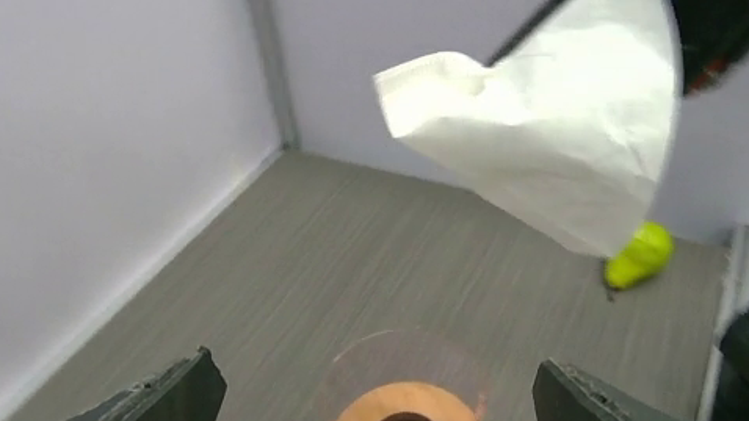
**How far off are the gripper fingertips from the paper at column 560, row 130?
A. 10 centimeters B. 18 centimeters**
A. 10 centimeters

